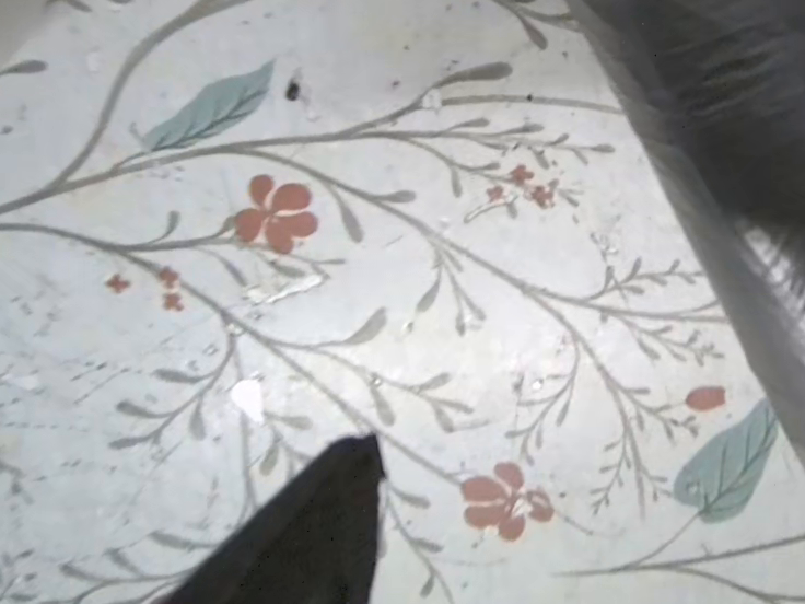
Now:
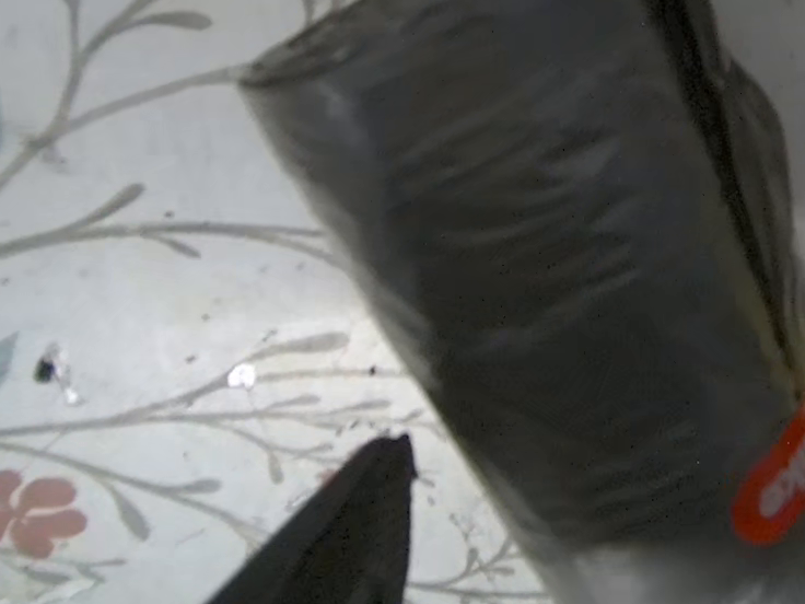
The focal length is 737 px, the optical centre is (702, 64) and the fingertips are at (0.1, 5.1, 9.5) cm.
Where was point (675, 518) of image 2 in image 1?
[774, 92]
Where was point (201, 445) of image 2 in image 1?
[401, 160]
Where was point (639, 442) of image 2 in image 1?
[742, 23]
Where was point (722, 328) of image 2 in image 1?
out of view
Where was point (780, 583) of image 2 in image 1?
out of view
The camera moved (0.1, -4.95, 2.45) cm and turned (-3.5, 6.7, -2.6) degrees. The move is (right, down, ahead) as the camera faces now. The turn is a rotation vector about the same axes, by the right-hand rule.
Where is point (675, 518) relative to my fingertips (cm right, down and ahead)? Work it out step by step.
Same point in image 1: (774, 92)
Lens distortion: small
With the camera's turn undone = (774, 92) rotated by (3.5, -6.7, 2.6) degrees = (687, 48)
Parallax in y = 48 - 518 = -470 px
Pixels from centre = 48 - 64 = -16 px
Depth = (focal length * move down - pixels from centre * move ahead) / parallax = (737 * (-4.95) - (-16) * 2.45) / (-470) = (-3648.15 - (-39.2)) / (-470) = -3608.95 / (-470) = 7.7 cm
Right of the camera ~ -0.3 cm
Down from the camera ~ 4.4 cm
From the fingertips = (right, down, depth) - fingertips = (-0.3, 4.4, 7.7) - (0.1, 5.1, 9.5) = (-0.4, -0.7, -1.8) cm
Would the fingertips close on that exact spot? maybe
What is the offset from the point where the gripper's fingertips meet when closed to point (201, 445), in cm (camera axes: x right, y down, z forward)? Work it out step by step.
Same point in image 1: (401, 160)
Lens distortion: small
With the camera's turn undone = (401, 160) rotated by (3.5, -6.7, 2.6) degrees = (294, 102)
Parallax in y = 102 - 445 = -343 px
Pixels from centre = 102 - 64 = 38 px
Depth = (focal length * move down - pixels from centre * move ahead) / parallax = (737 * (-4.95) - 38 * 2.45) / (-343) = (-3648.15 - 93.1) / (-343) = -3741.25 / (-343) = 10.9 cm
Right of the camera ~ -7.4 cm
Down from the camera ~ 5.3 cm
From the fingertips = (right, down, depth) - fingertips = (-7.4, 5.3, 10.9) - (0.1, 5.1, 9.5) = (-7.5, 0.2, 1.4) cm
Would the fingertips close on that exact spot? no
